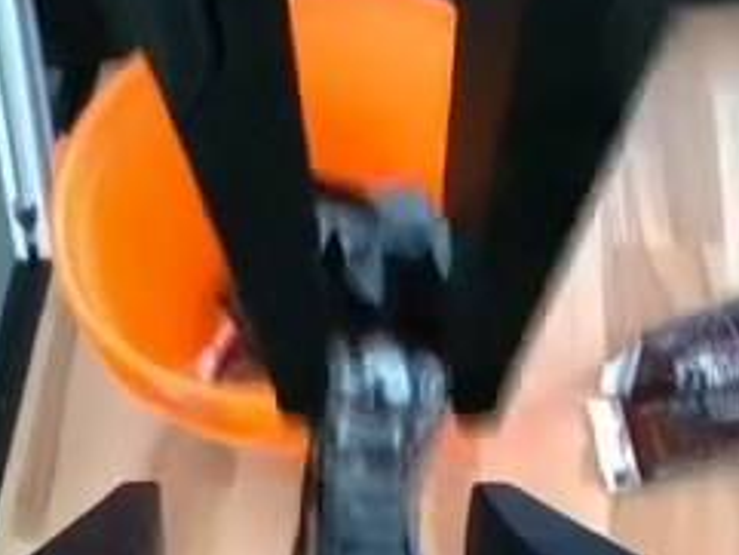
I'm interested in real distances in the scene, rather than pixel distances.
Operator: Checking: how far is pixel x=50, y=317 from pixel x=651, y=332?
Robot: Straight line: 24.3 centimeters.
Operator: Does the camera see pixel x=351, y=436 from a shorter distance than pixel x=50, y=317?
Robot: yes
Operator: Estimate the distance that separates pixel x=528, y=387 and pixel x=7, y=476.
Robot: Around 20.8 centimeters.
